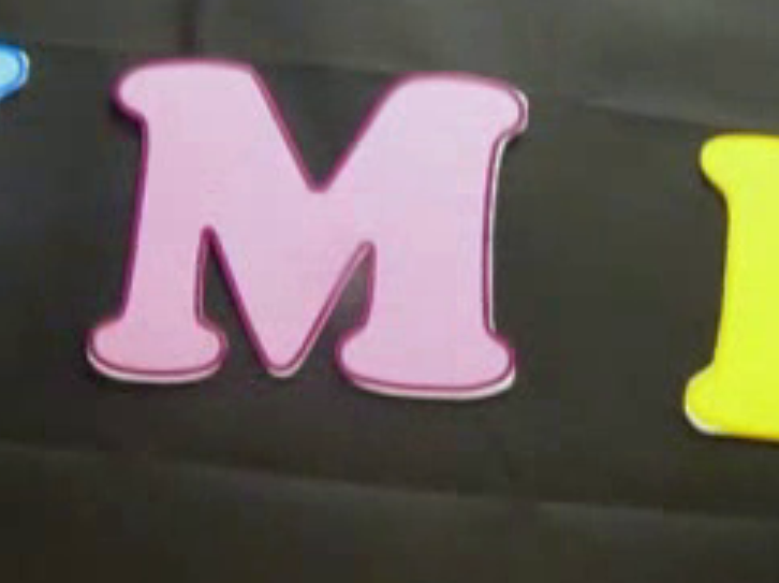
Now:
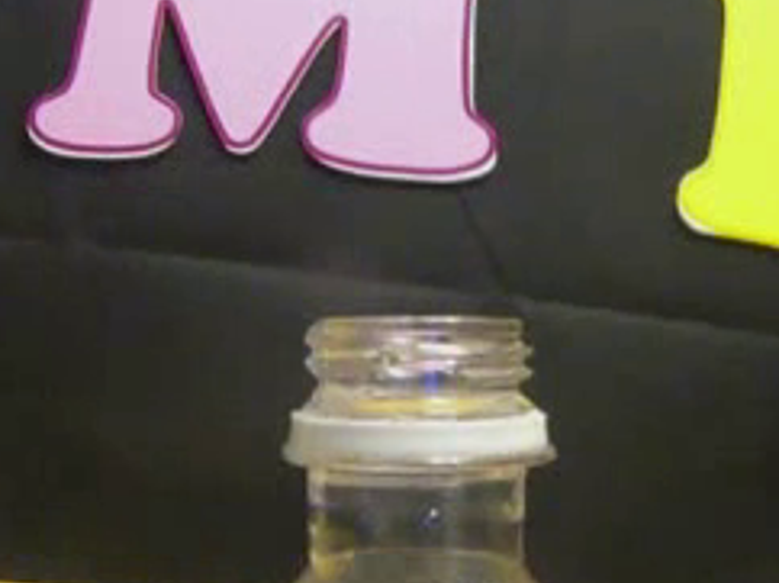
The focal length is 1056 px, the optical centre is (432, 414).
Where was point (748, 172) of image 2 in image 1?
[752, 370]
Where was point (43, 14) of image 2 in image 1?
[96, 239]
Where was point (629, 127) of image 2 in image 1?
[638, 330]
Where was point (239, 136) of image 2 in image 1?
[280, 361]
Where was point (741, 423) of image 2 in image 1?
out of view
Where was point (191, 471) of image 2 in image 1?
out of view
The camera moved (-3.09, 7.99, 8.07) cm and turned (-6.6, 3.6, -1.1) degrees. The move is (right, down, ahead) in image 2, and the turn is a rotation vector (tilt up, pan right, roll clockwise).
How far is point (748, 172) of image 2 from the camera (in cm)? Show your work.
Match in image 1: (752, 370)
Lens distortion: too large to triangulate
Depth by eye: about 78.3 cm
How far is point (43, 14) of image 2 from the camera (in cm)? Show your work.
Match in image 1: (96, 239)
Lens distortion: too large to triangulate
Depth by eye: about 71.0 cm
